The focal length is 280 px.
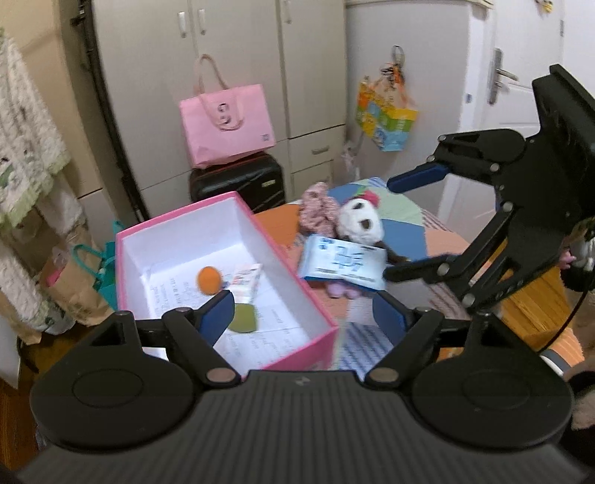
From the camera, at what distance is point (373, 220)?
44.3 cm

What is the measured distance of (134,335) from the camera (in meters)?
0.074

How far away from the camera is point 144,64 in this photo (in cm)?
73.2

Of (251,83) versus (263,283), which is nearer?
(263,283)

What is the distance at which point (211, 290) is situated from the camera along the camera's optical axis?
1.295 ft

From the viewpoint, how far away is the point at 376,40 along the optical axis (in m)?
0.952

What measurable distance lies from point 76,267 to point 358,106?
131.4cm

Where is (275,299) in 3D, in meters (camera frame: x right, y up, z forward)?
(-0.037, -0.102, 0.398)

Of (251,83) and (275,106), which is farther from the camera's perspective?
(275,106)

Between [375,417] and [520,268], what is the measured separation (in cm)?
12.8

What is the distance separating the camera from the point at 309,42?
3.287 ft

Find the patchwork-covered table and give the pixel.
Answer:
[427,231]

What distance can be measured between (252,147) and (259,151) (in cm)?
9.6

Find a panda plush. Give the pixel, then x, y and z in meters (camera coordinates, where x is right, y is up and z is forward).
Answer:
(359, 222), at (0.096, 0.012, 0.439)

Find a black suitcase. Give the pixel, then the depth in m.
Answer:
(238,182), 0.969 m

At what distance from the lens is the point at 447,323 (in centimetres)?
9.2

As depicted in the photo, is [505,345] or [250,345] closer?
[505,345]

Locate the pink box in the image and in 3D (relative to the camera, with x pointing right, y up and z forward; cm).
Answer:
(282, 262), at (-2.1, -3.8, 32.5)

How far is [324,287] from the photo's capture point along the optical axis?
419mm

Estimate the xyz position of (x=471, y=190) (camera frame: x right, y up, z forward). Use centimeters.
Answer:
(73.7, 16.7, 102.5)

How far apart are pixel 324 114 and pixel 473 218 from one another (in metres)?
0.896
